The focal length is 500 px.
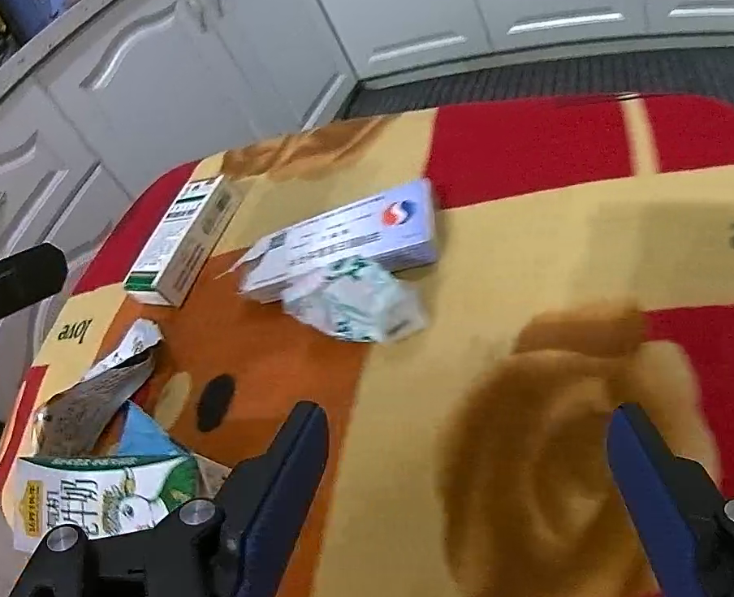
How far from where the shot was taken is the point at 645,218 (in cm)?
20.8

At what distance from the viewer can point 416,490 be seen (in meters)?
0.186

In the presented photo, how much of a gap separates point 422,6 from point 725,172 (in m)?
1.308

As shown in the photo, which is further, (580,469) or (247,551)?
(580,469)

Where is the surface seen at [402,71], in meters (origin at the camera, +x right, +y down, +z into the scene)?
(0.091, -0.715, 1.467)

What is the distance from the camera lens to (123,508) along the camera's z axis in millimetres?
166

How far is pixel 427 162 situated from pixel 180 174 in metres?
0.310

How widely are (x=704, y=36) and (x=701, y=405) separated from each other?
4.516 feet

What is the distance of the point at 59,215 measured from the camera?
2.379 ft

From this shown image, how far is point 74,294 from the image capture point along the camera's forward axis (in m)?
0.457

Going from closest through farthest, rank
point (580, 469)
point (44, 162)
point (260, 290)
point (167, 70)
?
point (580, 469) < point (260, 290) < point (44, 162) < point (167, 70)

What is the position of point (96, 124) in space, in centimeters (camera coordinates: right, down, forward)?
(-50.3, -30.0, 77.4)

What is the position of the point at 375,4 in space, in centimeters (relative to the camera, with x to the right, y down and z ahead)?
(-0.8, -85.7, 129.4)

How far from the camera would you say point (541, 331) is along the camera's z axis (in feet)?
0.660

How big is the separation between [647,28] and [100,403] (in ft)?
4.718

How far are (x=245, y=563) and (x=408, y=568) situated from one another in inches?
4.61

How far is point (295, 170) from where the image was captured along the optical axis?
0.374 meters

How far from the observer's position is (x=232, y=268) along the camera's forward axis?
1.085 feet

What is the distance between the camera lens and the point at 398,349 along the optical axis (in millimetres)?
231

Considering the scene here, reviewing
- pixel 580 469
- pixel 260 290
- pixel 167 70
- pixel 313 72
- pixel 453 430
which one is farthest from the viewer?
pixel 313 72

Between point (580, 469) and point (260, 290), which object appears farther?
point (260, 290)

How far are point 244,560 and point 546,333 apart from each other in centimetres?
16.2

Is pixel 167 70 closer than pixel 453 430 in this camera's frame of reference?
No
